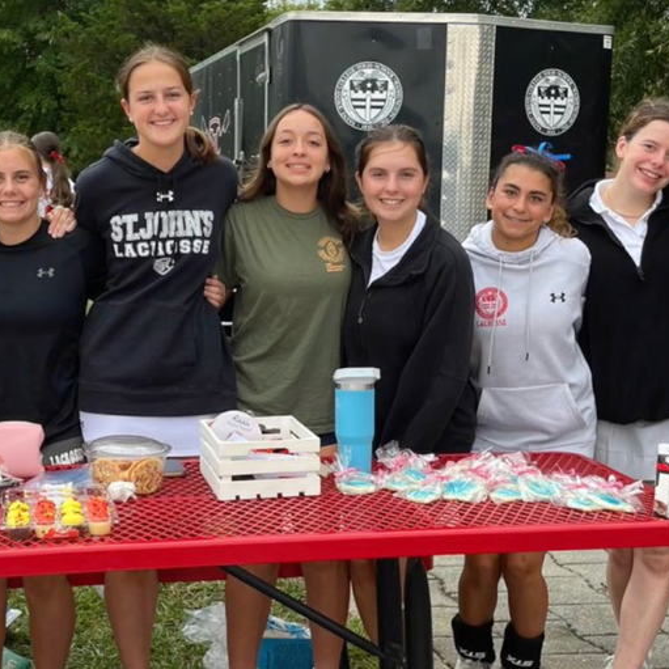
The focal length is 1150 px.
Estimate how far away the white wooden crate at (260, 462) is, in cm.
294.3
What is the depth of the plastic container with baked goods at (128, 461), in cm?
299.6
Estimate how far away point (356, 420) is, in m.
3.139
